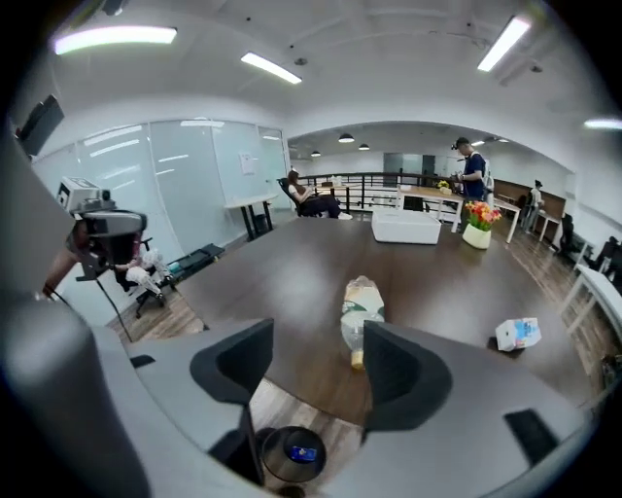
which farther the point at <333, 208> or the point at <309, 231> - The point at <333, 208>.
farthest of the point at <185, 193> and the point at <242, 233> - The point at <242, 233>.
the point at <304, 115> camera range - 2.98 m.
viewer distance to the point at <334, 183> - 2.81 m.
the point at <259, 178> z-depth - 3.14 m.
